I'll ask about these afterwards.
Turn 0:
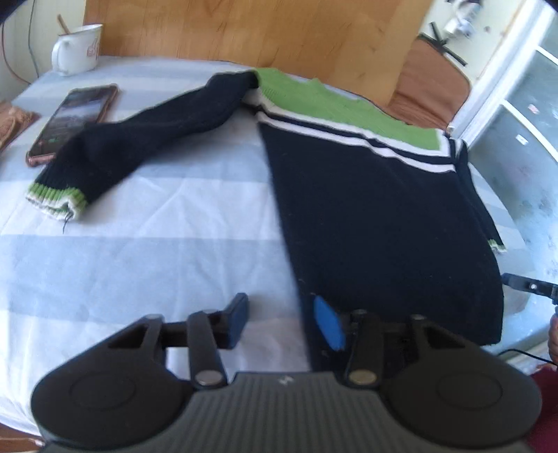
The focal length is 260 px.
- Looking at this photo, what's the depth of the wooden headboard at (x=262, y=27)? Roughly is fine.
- approximately 41 cm
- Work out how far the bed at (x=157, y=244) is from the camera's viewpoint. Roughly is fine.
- approximately 18 cm
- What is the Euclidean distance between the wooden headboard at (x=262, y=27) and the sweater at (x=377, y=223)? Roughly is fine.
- approximately 48 cm
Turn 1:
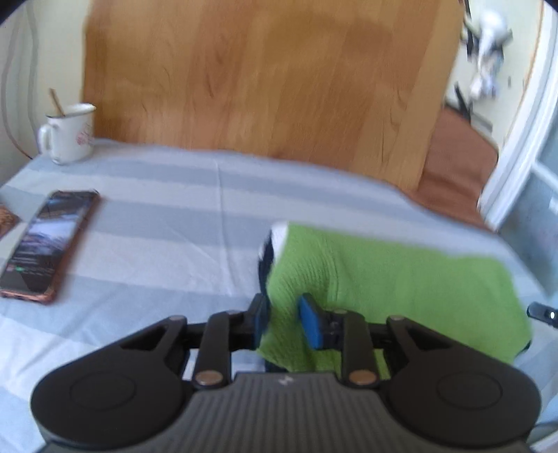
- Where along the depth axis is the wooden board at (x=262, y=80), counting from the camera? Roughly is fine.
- approximately 40 cm
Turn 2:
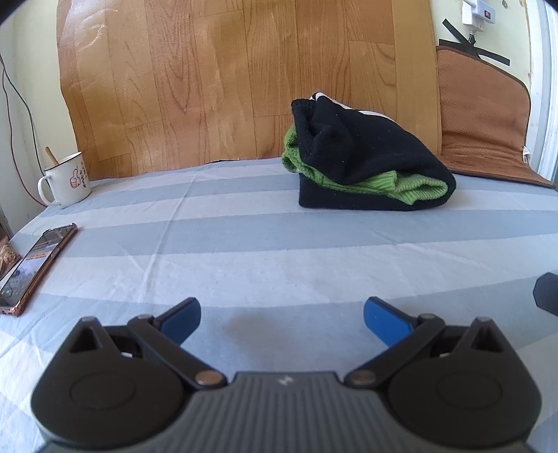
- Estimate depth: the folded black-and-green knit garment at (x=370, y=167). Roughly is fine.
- approximately 24 cm
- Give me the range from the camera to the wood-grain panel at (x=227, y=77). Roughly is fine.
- approximately 37 cm
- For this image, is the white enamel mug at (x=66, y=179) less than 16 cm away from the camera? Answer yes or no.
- no
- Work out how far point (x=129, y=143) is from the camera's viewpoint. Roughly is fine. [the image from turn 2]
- approximately 41 cm
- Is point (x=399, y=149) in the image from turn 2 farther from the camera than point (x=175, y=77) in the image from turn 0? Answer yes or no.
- no
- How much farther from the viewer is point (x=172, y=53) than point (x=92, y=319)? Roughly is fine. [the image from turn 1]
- approximately 18 cm
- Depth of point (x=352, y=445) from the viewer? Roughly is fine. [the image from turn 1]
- approximately 4 cm
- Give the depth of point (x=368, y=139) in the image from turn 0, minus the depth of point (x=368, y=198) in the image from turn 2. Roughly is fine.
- 11 cm
